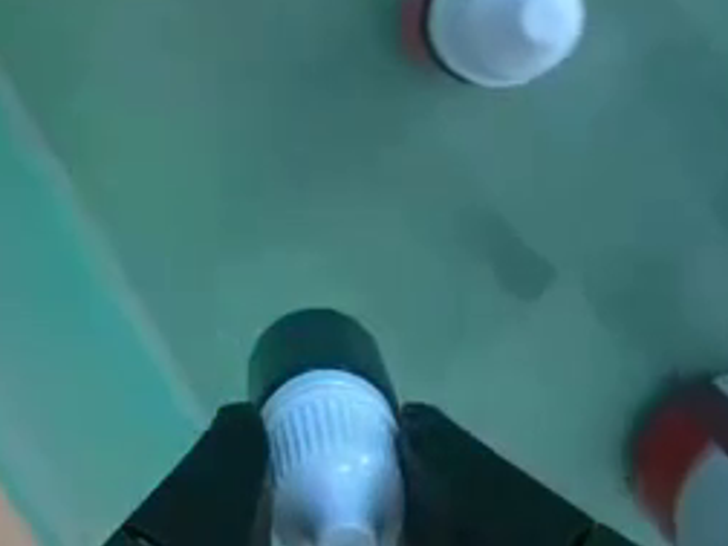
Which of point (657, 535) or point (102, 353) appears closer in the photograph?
point (102, 353)

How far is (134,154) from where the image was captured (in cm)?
15.8

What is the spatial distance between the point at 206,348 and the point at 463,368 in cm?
4.7

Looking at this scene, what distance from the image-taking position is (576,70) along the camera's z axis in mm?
164

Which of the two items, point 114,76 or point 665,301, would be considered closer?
point 114,76

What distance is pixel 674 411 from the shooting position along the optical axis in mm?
176

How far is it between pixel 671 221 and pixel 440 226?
41 millimetres

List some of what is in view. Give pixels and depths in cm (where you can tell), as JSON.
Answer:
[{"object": "dark bottle", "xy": [322, 351]}, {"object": "tray floor", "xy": [203, 128], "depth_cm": 15.8}]

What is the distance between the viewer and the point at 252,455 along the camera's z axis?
92 millimetres

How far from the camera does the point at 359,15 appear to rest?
15.7 cm

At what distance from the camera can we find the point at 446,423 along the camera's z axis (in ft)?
0.345

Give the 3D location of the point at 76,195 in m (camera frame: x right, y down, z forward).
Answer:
(-0.050, -0.013, 0.159)

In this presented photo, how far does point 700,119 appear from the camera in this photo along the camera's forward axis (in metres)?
0.169

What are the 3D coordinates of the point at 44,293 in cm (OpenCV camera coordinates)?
(-5.7, 0.4, 16.2)

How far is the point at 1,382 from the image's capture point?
0.544ft

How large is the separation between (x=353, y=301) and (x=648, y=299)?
5.3 centimetres

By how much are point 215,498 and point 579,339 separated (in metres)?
0.109
